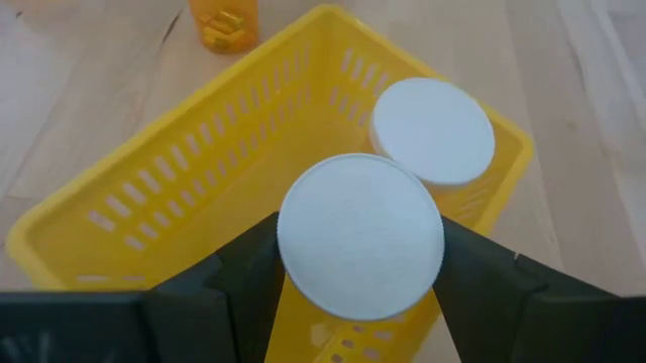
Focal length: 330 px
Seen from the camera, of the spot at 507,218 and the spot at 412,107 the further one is the spot at 507,218.
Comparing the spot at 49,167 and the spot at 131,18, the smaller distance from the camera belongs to the spot at 49,167.
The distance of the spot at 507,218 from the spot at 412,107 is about 10 centimeters.
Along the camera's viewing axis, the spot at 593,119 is 22 centimeters out.
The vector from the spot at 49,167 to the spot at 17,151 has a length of 2 centimeters.
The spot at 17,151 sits 16 centimeters from the camera.
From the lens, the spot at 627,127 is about 22 centimeters away.
